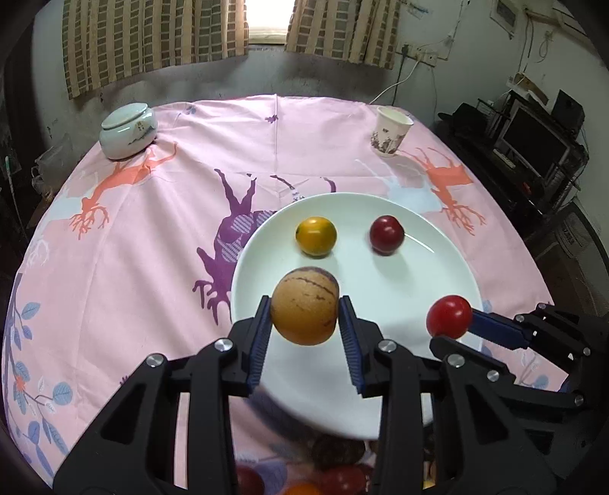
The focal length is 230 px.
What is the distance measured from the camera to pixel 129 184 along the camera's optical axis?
293 millimetres

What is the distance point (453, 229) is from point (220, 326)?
1.097 ft

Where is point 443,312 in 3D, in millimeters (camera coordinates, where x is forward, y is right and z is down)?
(117, 83, 42)

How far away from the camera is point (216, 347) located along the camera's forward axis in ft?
0.245

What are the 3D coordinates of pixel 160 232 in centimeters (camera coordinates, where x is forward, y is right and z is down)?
(24.5, -17.4, -1.2)

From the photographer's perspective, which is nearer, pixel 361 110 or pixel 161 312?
pixel 161 312

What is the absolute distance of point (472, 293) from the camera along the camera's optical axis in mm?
209

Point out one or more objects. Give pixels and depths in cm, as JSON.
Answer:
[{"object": "paper cup", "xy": [390, 135], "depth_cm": 36.9}, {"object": "white plate", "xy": [438, 267], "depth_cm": 24.8}, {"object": "lidded white jar", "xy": [128, 131], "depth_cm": 30.8}, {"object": "tomato", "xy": [449, 316], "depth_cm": 11.3}, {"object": "yellow fruit", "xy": [316, 236], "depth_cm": 22.2}, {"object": "dark red plum", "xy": [386, 234], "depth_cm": 23.7}]

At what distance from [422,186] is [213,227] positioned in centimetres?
33.0

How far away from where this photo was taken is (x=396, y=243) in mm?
239

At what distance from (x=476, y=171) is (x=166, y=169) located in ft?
3.821

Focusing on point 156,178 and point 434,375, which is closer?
point 434,375

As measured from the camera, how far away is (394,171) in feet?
1.228

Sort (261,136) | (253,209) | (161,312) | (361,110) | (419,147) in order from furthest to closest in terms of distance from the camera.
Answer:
(361,110)
(419,147)
(261,136)
(253,209)
(161,312)

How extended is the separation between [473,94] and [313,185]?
1377mm

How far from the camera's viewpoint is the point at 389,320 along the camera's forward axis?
21.0 centimetres

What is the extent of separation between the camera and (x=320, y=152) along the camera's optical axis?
38.8 centimetres

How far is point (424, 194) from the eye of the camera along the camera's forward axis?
13.38 inches
